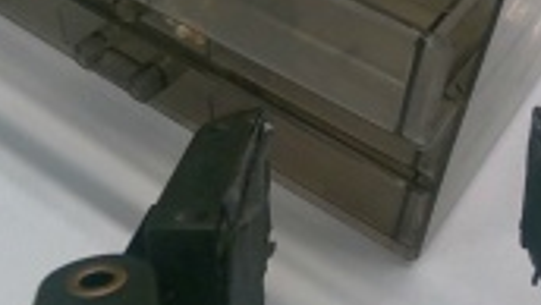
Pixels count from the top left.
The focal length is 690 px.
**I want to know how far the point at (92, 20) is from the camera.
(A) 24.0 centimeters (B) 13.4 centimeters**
(A) 24.0 centimeters

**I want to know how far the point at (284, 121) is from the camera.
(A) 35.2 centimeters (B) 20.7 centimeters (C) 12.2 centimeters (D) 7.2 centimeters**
(B) 20.7 centimeters

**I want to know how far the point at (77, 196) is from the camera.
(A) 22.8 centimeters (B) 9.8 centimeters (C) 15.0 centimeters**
(A) 22.8 centimeters

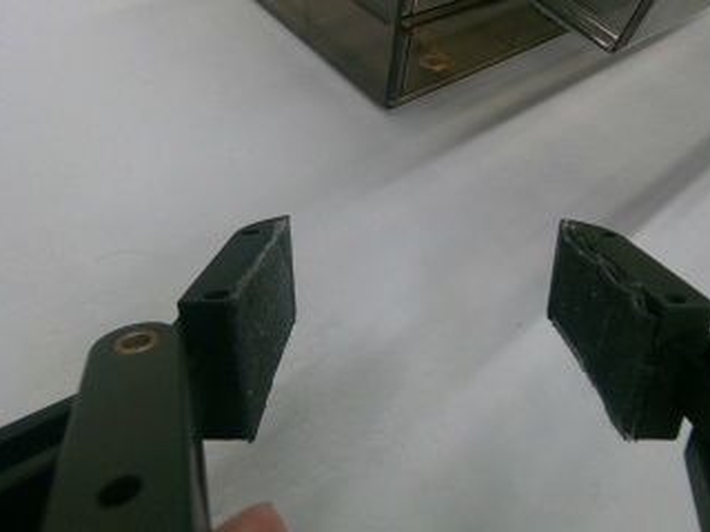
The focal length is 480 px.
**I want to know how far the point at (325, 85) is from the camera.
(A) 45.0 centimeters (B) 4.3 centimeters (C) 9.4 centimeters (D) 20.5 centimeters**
(D) 20.5 centimeters

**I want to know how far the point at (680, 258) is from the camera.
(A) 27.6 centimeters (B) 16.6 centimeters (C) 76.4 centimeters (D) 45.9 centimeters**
(B) 16.6 centimeters

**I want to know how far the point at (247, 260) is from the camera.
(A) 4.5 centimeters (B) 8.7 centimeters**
(B) 8.7 centimeters

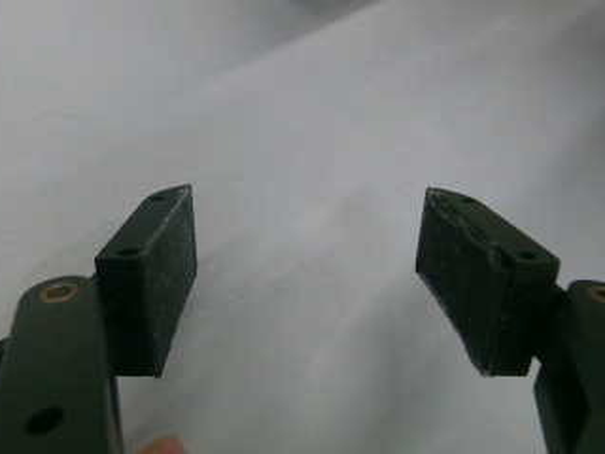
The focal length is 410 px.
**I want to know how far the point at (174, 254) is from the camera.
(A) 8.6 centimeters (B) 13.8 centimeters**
(A) 8.6 centimeters

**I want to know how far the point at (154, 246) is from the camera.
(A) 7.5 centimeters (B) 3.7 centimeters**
(A) 7.5 centimeters

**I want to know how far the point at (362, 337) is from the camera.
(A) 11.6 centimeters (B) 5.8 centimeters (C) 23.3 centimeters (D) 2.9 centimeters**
(A) 11.6 centimeters

